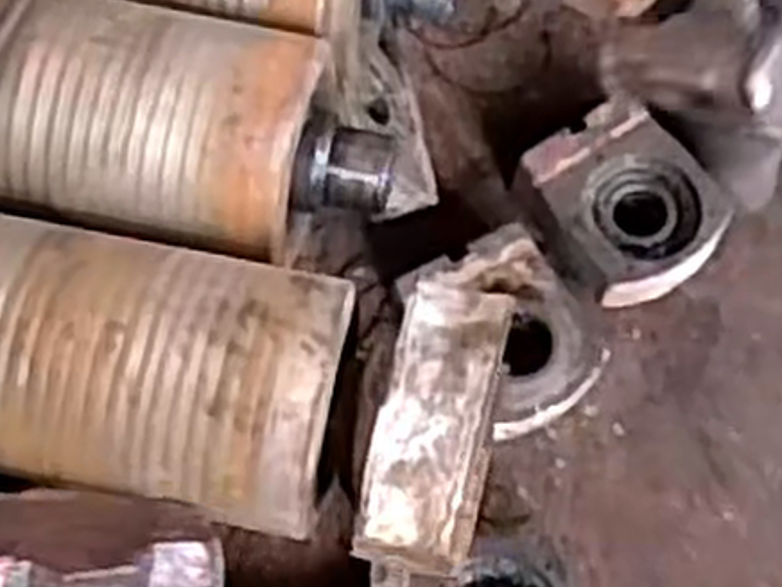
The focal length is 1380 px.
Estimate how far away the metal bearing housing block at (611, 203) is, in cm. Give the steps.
Edges: (567, 129), (674, 290)
Actual span ≈ 18.9 cm
Span in the image = √((674 - 567)² + (290 - 129)²) = 193 px
Distance = focal length × actual span / span in the image = 1380 × 18.9 / 193 = 135.1 cm
